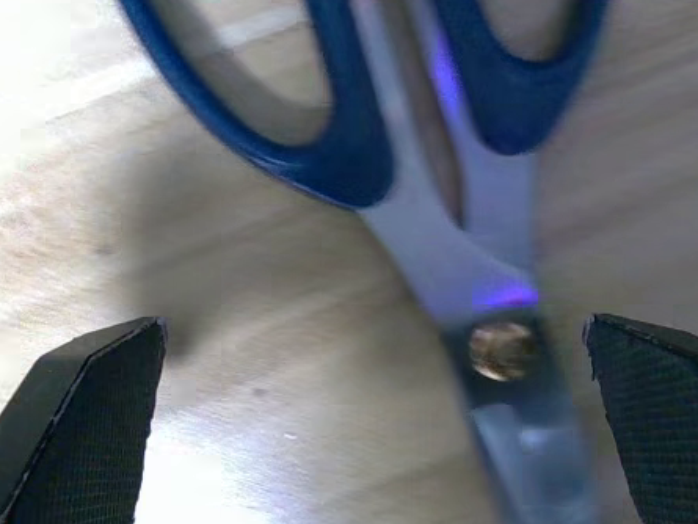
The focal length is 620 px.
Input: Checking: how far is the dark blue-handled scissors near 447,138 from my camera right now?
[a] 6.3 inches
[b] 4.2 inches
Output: b
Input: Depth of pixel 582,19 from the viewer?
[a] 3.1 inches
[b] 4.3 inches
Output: b
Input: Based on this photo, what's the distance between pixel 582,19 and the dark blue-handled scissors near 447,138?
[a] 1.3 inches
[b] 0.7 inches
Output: a
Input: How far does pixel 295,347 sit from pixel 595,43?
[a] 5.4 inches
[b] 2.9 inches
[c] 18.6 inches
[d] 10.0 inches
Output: b
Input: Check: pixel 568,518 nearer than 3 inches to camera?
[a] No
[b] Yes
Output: a
